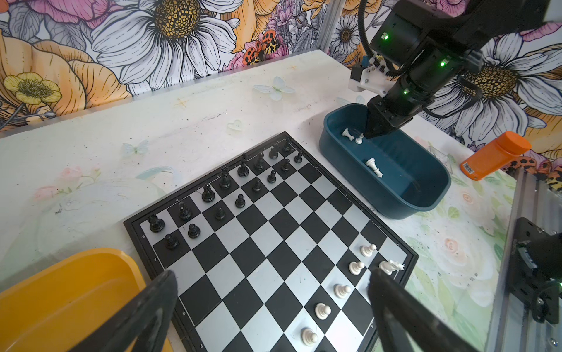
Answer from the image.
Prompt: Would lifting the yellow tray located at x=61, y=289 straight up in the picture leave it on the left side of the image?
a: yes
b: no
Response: a: yes

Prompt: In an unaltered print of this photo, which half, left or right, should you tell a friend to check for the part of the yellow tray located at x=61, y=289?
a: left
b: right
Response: a: left

